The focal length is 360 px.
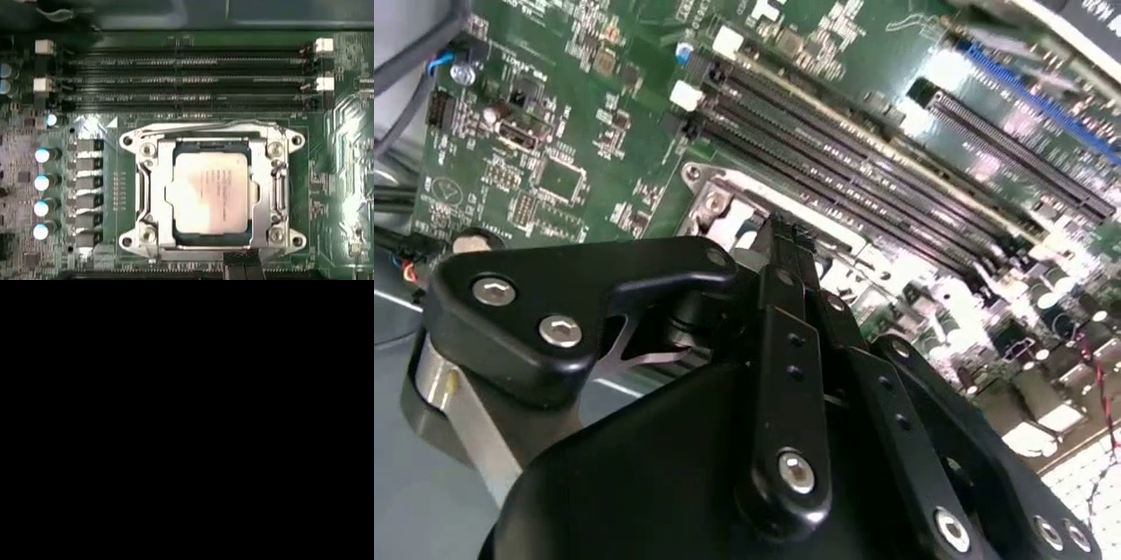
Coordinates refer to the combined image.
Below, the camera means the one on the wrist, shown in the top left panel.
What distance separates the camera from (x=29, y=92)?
0.687 feet

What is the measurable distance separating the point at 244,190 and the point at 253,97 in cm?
5.2

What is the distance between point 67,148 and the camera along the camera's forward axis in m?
0.21

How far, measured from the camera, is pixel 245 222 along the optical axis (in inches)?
7.42

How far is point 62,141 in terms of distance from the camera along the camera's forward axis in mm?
207

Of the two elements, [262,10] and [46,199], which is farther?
[46,199]

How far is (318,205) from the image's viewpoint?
19.2cm

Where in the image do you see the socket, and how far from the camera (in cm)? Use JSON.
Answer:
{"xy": [148, 192], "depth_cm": 19.7}

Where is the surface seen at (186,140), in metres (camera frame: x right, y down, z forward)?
(0.000, 0.000, 0.195)

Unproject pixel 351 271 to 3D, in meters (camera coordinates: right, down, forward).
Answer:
(0.091, 0.073, 0.190)

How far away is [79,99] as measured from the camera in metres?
0.20

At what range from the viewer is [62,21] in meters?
0.19

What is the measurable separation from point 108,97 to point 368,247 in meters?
0.17

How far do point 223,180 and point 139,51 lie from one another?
0.09 meters

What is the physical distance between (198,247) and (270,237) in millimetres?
39

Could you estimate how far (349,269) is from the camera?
7.50 inches

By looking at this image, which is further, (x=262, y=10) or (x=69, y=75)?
(x=69, y=75)
